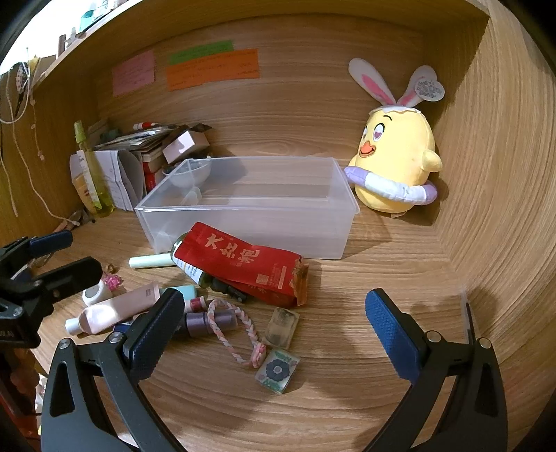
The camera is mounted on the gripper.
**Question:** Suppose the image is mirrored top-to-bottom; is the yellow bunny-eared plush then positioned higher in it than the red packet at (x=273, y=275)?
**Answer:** no

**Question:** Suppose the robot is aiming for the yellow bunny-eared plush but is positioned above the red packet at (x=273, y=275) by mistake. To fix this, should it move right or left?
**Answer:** right

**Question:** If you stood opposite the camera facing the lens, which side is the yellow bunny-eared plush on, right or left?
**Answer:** left

